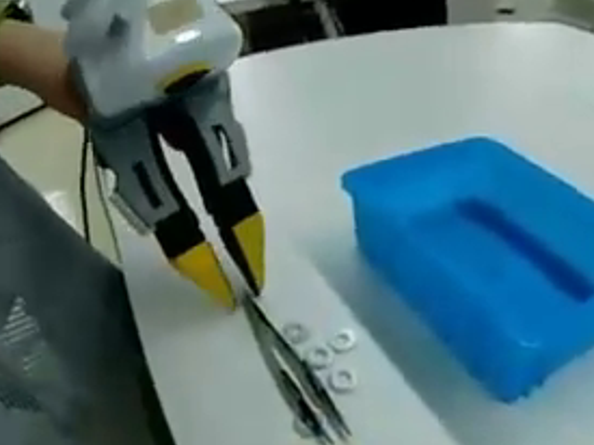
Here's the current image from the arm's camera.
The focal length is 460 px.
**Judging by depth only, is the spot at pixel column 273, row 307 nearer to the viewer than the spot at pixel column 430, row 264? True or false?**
False

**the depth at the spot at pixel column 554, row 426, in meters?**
0.174 m

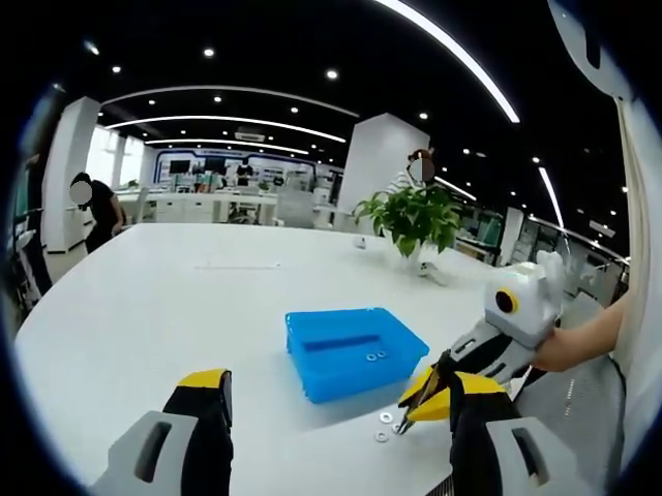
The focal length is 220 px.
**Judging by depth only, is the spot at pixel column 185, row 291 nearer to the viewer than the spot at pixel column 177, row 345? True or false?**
False

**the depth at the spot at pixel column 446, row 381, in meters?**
0.171 m

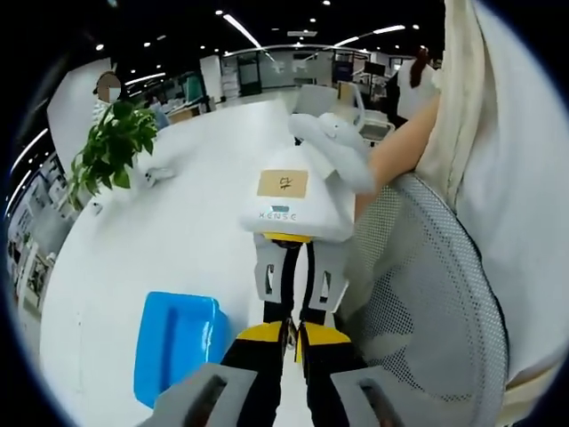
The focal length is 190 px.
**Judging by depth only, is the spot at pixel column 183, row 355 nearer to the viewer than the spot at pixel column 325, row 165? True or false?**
False

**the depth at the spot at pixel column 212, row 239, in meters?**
0.328 m

